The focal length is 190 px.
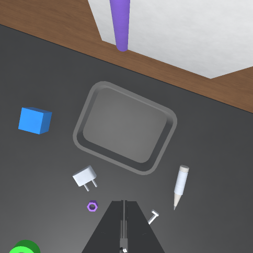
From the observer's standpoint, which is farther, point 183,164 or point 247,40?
point 247,40

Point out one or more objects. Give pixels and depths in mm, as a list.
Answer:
- bin (124, 128): 363 mm
- plug (122, 251): 389 mm
- marker (180, 183): 363 mm
- cube (34, 120): 323 mm
- nut (92, 208): 381 mm
- charger (85, 177): 360 mm

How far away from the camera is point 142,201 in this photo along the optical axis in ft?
1.261

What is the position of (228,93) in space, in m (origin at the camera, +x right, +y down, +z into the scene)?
(0.680, -0.218, 1.284)

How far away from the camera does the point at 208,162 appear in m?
0.376

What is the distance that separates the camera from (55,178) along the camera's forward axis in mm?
377

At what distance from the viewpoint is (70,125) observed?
364mm

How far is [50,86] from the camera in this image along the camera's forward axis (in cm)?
35.5

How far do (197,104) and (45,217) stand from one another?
15.26 inches

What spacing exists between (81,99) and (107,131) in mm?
78

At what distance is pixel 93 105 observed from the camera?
0.357 m

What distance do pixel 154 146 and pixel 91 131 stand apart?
12.7cm

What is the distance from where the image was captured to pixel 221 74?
1.112 meters

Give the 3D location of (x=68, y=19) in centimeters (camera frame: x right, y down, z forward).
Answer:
(-37.9, -69.6, 121.6)

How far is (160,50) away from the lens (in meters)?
1.056

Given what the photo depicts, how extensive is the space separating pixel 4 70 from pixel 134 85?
252mm
